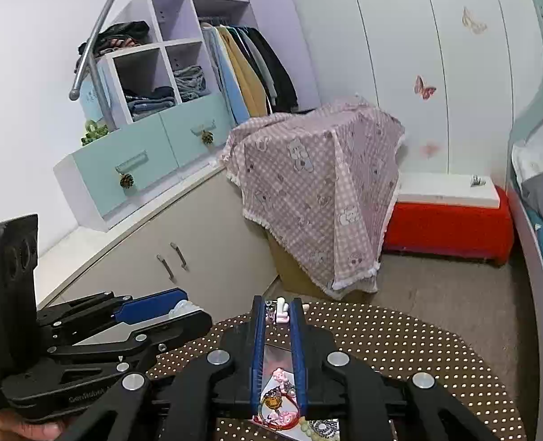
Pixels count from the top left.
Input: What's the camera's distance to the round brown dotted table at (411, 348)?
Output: Somewhere near 29.2 centimeters.
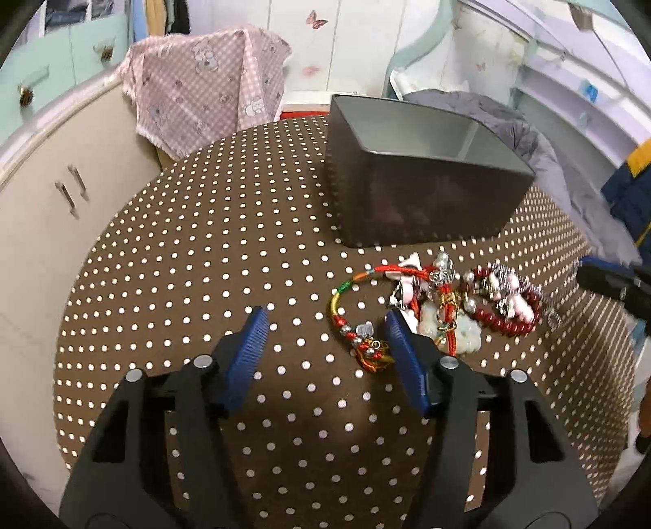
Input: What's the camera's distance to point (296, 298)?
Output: Somewhere near 13.3 centimeters.
